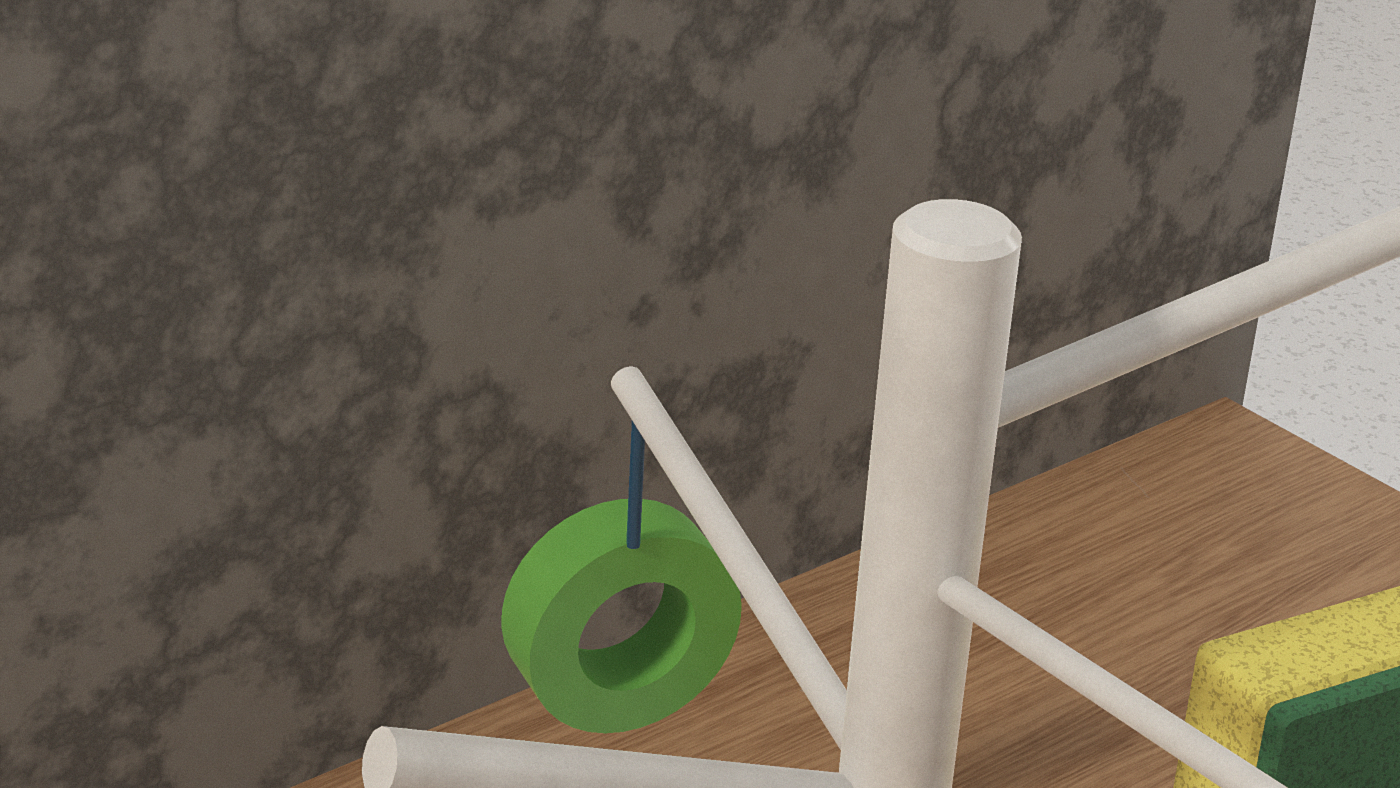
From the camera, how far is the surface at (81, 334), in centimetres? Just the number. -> 63
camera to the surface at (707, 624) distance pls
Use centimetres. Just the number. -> 64
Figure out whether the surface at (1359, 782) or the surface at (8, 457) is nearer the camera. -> surface at (1359, 782)
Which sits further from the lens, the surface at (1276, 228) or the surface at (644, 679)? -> surface at (1276, 228)
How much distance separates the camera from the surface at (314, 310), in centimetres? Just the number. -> 68
